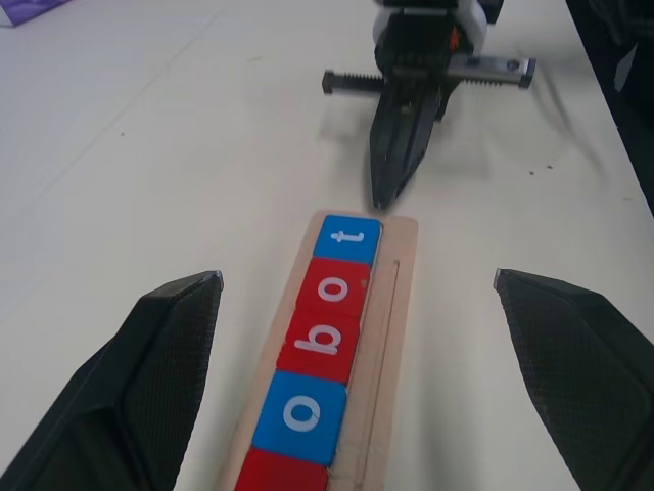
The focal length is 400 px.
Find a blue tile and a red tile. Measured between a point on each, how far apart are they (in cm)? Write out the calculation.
Blue tile: at (298, 427), depth ≈ 16.0 cm
Red tile: at (267, 471), depth ≈ 15.1 cm
Gap in the image plane ≈ 1.8 cm
Depth gap = 16.0 - 15.1 = 0.9 cm
Distance = √(gap in the image plane² + depth gap²) = √(1.8² + 0.9²) = 2.0 cm
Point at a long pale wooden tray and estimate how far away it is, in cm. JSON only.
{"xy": [358, 470], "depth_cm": 15.6}
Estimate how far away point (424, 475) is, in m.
0.153
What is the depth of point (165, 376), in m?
0.069
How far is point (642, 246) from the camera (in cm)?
20.9
